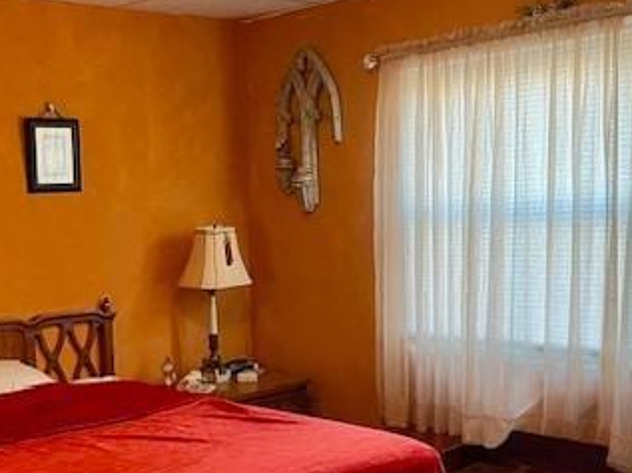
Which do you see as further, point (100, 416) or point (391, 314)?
point (391, 314)

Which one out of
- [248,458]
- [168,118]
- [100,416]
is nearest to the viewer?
[248,458]

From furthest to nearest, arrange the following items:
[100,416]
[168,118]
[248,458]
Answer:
[168,118]
[100,416]
[248,458]

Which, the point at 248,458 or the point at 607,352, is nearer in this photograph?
the point at 248,458

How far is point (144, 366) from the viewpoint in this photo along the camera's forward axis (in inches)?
174

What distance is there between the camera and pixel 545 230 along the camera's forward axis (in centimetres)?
365

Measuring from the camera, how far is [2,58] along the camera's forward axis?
394 cm

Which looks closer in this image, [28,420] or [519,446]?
[28,420]

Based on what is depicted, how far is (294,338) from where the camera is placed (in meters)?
4.69

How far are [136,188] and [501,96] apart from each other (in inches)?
66.7

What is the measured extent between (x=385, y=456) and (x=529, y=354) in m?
1.08

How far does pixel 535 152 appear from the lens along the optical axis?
3665 millimetres

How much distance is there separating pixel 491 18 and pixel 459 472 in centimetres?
176

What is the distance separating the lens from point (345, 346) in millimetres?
4459

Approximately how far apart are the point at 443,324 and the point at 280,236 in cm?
109

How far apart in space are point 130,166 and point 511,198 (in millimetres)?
1732

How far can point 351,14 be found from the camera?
4342 millimetres

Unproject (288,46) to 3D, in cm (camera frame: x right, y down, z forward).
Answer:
(-14, -89, 463)

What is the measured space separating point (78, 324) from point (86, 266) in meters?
0.26

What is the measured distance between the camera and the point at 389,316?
416 cm

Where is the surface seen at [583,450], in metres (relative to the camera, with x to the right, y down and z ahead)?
(0.99, 0.80, 3.62)

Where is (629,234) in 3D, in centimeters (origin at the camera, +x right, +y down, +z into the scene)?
(106, 0, 337)

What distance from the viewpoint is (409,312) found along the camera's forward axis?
4103 mm
